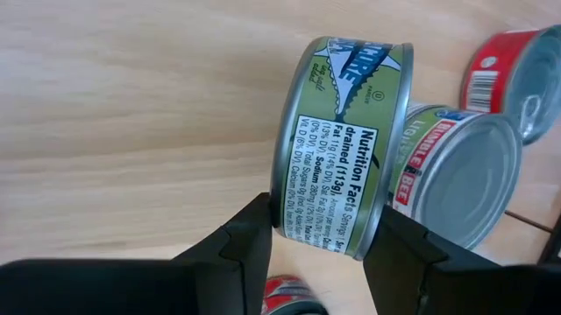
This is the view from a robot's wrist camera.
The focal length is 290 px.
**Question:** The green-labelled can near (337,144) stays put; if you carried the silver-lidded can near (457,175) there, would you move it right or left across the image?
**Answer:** left

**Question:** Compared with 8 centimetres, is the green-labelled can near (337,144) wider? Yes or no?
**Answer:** no

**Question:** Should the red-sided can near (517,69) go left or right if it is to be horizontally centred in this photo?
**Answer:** left

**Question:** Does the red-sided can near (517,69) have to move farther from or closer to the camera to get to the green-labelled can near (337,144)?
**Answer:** closer

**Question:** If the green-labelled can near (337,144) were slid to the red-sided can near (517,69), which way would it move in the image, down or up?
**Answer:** up

